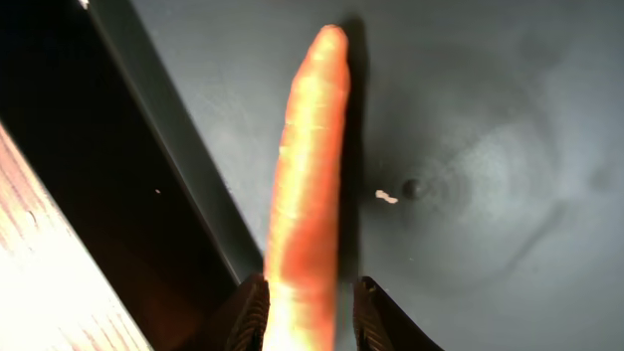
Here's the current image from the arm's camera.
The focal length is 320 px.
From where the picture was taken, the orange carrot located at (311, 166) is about 3.8 inches away.
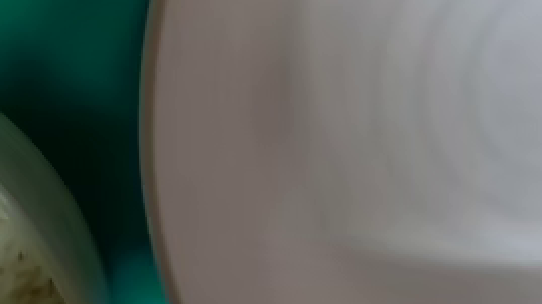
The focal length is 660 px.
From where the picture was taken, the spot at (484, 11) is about 4.2 inches away.
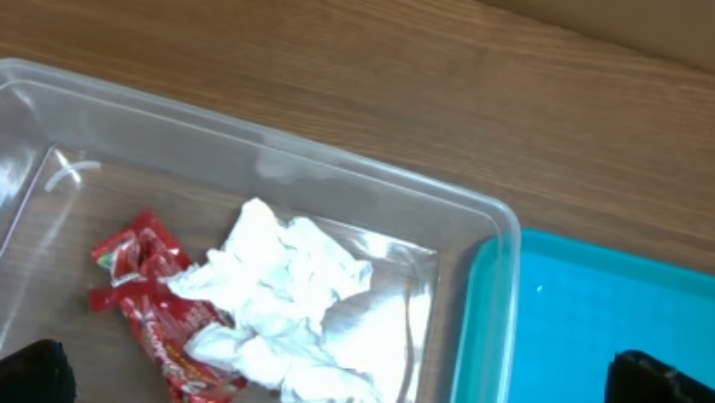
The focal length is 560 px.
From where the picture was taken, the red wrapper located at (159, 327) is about 13.1 inches away.
